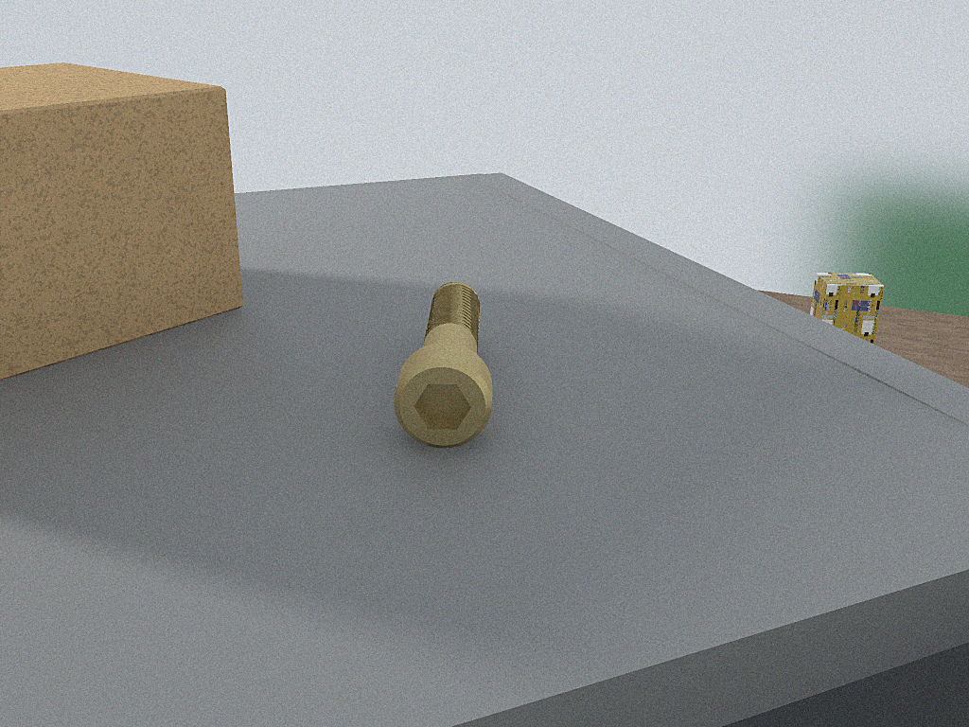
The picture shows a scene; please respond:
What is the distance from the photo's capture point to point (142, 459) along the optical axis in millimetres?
190

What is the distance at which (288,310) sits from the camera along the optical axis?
26.8 centimetres

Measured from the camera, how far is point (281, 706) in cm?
12.9

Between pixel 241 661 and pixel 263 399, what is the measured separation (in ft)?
0.281

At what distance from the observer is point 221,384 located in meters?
0.222

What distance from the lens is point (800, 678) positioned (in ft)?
0.499

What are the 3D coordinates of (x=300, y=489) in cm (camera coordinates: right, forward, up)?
(-3.3, 18.0, -2.2)

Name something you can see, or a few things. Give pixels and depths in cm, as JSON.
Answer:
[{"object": "bolt", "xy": [447, 375], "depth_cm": 18.9}]

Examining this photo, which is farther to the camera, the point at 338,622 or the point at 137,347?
the point at 137,347

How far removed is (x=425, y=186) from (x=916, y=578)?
11.23 inches

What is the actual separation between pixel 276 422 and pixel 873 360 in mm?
139

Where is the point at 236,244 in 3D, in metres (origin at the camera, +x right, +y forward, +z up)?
(-0.064, 0.261, 0.031)

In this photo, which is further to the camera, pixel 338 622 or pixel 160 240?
pixel 160 240

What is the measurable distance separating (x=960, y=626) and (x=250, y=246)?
233mm

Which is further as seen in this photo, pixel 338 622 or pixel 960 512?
pixel 960 512

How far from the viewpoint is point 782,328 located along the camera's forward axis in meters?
0.259

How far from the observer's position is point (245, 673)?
0.443 ft

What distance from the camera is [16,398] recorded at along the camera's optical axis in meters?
0.215
